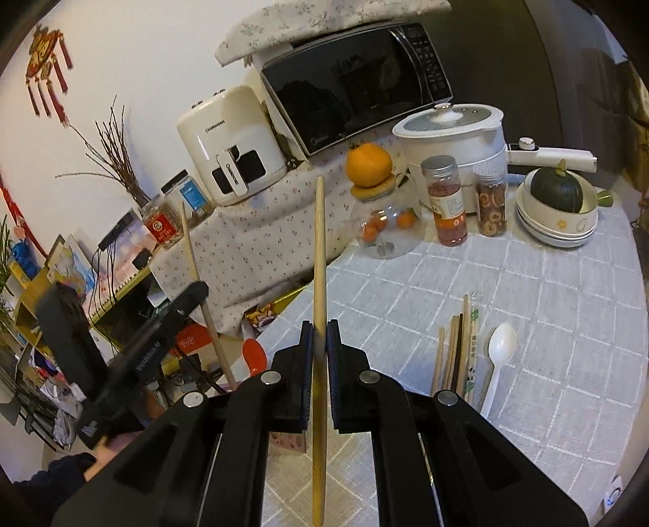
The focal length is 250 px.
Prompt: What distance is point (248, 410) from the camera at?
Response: 6.3 centimeters

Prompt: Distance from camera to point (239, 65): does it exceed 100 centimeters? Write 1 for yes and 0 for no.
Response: 0

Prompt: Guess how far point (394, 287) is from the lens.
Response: 39.1 centimeters

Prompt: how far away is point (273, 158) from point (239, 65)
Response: 42.8 centimeters

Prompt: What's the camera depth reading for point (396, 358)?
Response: 30.1 centimeters

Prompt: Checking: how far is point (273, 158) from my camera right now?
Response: 60.1 centimeters

